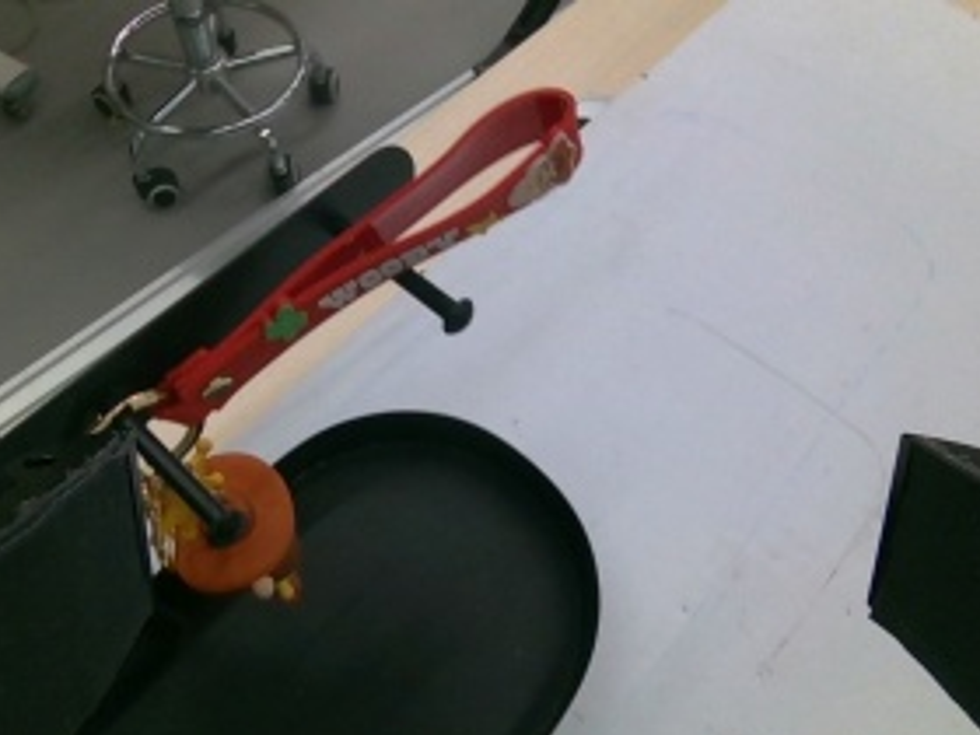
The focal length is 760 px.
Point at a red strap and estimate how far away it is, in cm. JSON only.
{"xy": [369, 253], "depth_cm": 16.0}
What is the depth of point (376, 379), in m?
0.370
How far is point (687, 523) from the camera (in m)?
0.340
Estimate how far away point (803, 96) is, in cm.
45.9
